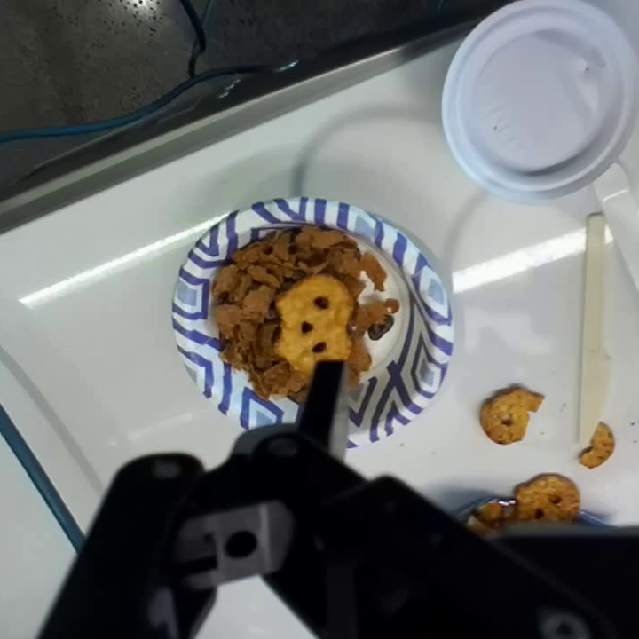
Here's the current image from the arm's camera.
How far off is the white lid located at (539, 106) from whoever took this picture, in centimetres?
Close to 32.1 cm.

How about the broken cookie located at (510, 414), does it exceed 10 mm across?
yes

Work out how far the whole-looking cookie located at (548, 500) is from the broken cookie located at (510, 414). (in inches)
Approximately 2.8 in.

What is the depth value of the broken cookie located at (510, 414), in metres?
Its depth is about 0.397 m.

